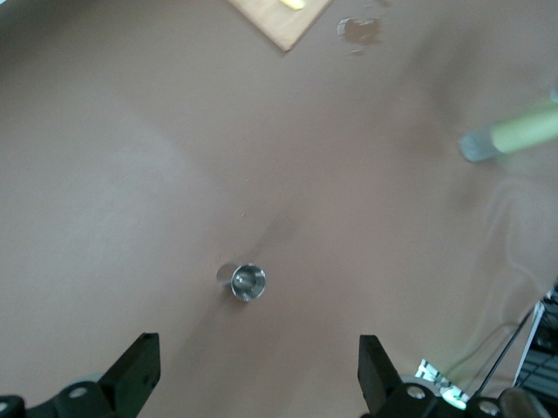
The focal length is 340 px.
Q1. Along the tool's pointing axis, how far past the tip is the metal cup located at 245,279?
a: 29 centimetres
b: 70 centimetres
c: 19 centimetres
d: 45 centimetres
A1. a

Q2. Tell me the sideways distance I'd have to cover to line up with the metal cup located at 245,279.
a: left: 4 centimetres
b: right: 4 centimetres
A2. a

